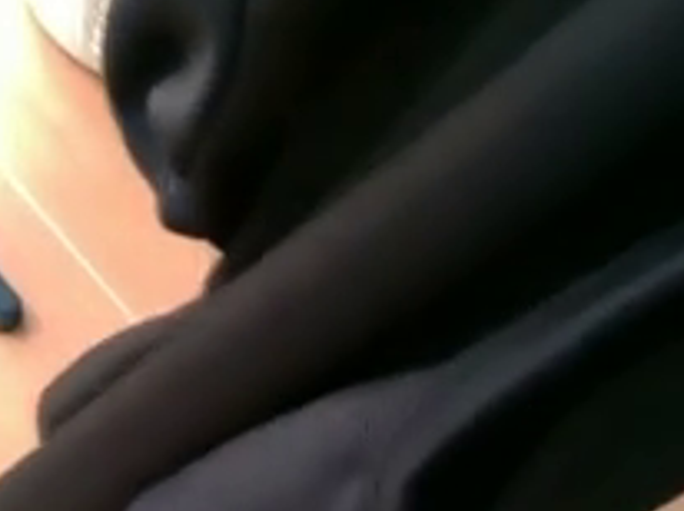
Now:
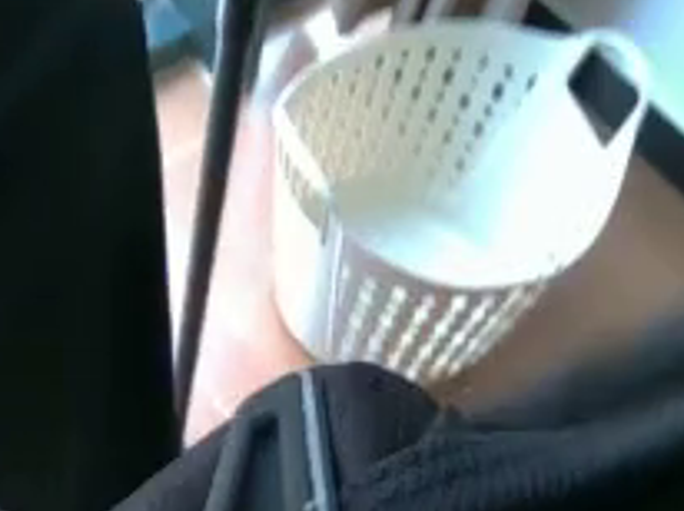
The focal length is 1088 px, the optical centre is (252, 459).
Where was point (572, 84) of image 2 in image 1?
out of view
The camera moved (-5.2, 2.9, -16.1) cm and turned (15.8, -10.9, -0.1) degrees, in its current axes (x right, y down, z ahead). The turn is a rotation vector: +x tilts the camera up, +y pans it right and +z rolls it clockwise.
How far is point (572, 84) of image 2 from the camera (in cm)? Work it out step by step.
In image 1: out of view, so can't triangulate
Depth by eye ≈ 138.0 cm
